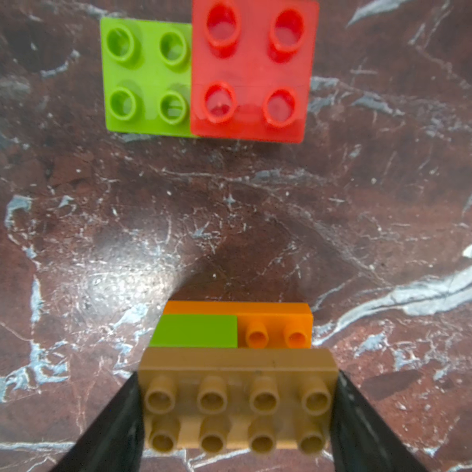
Operator: Which side of centre would the lime green block at (x=145, y=48) appear on in a copy of this photo wrongly mirrored left-to-right twice, right or left?
Robot: Left.
Operator: If the lime green block at (x=145, y=48) started tipping sideways toward the tan oblong studded plastic brick at (x=253, y=399), which side of the lime green block at (x=145, y=48), left or right as the camera sees it, would need a brace?
Robot: Right.
